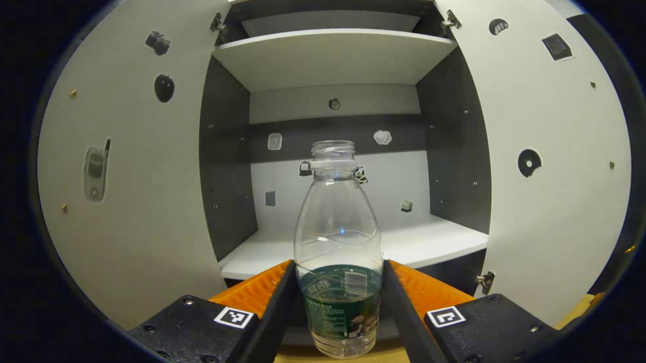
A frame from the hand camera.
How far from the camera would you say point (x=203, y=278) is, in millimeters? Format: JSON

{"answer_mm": 227}

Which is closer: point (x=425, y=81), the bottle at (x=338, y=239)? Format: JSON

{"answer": "bottle at (x=338, y=239)"}

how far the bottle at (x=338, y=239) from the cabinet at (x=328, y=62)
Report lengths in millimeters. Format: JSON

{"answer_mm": 440}

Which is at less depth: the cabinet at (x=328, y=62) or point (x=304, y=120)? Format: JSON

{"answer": "cabinet at (x=328, y=62)"}

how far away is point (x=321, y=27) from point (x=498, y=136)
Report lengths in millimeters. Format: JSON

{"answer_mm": 531}

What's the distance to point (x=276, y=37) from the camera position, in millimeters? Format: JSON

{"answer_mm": 288}

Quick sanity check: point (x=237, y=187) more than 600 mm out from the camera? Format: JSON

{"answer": false}

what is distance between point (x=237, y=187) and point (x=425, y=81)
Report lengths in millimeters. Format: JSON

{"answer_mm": 570}

